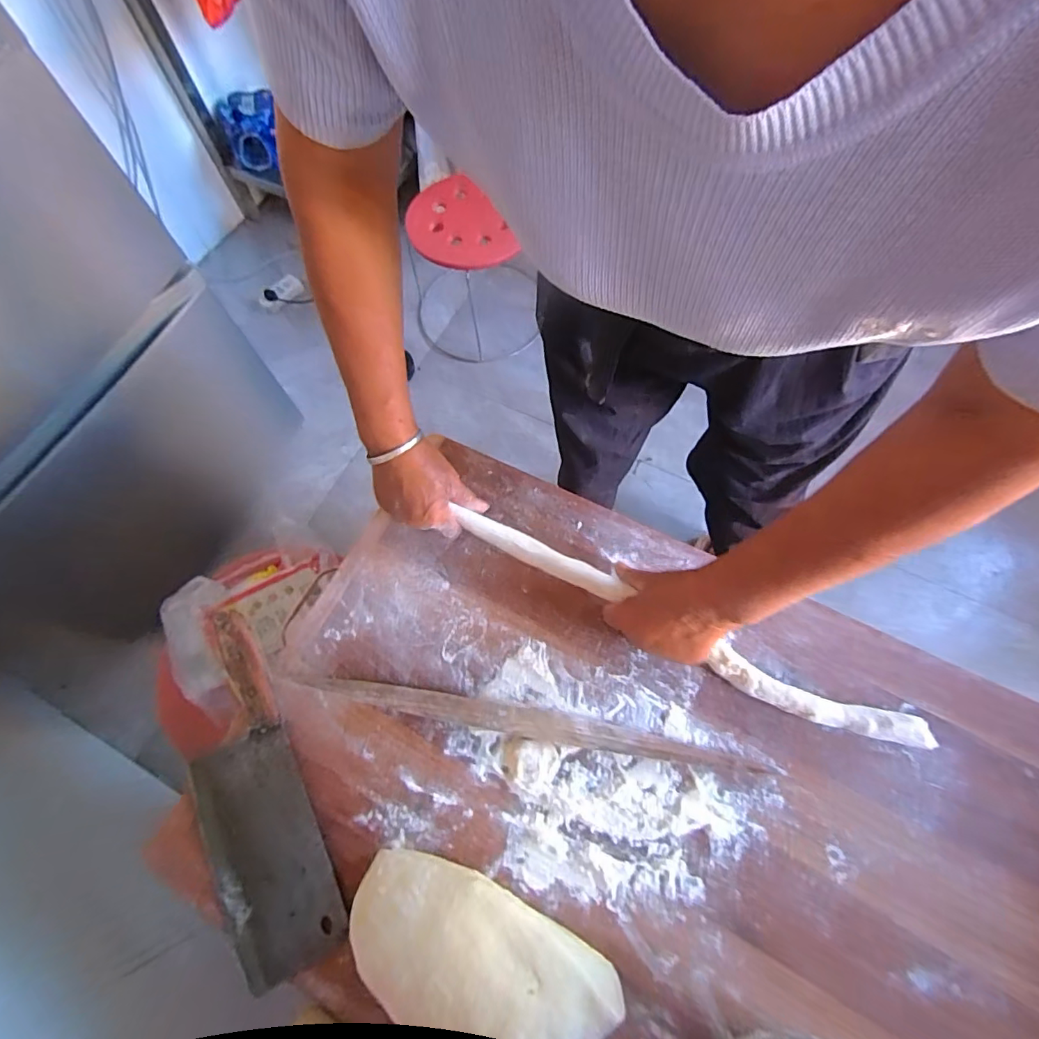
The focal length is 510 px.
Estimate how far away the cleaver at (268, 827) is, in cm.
44.8
